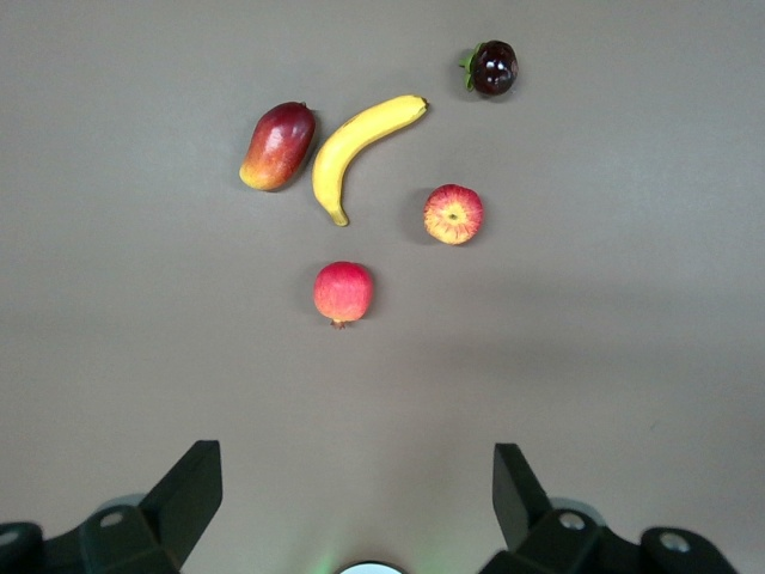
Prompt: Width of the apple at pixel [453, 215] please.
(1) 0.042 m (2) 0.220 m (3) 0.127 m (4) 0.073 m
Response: 4

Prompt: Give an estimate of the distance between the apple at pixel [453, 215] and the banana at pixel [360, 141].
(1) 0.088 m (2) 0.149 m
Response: 2

